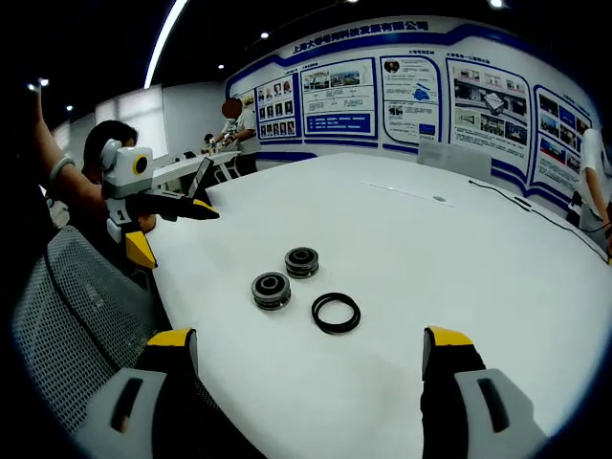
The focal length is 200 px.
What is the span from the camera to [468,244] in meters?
0.279

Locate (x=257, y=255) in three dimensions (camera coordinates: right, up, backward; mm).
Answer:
(-76, -28, -289)

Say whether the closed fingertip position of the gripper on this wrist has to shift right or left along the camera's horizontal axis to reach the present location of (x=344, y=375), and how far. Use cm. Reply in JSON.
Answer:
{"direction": "right", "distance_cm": 2.4}

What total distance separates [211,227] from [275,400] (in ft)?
1.142

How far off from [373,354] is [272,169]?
82.5 cm

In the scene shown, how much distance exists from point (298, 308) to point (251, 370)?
82 millimetres

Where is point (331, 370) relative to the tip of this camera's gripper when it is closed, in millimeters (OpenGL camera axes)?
(13, -47, -13)

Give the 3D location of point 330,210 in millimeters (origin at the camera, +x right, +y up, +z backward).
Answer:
(43, 54, -419)

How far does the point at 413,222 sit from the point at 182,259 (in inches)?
16.66

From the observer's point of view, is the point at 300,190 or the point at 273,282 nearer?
the point at 273,282

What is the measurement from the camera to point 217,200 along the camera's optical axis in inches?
20.93

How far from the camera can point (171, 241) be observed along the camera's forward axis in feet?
1.113

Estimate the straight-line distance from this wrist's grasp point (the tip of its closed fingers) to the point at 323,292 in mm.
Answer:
95

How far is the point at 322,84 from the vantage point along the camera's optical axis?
210.7cm

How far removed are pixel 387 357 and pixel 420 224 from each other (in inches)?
11.12

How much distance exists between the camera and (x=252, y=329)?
178 millimetres

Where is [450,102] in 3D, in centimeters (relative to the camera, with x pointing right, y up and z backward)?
(138.5, 131.5, -129.5)

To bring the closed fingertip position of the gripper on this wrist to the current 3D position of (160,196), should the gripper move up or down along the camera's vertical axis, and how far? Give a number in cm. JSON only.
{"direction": "up", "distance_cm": 11.6}

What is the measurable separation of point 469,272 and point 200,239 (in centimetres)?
45.0

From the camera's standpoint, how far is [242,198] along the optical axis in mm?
525

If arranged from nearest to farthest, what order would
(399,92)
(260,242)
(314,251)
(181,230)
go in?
(314,251)
(260,242)
(181,230)
(399,92)

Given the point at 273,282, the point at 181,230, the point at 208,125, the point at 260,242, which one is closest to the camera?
the point at 273,282

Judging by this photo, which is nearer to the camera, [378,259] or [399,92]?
[378,259]

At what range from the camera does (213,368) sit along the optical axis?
136mm

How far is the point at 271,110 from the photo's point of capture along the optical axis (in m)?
2.871

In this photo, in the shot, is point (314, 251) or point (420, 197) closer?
point (314, 251)

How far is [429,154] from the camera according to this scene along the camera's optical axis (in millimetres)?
900
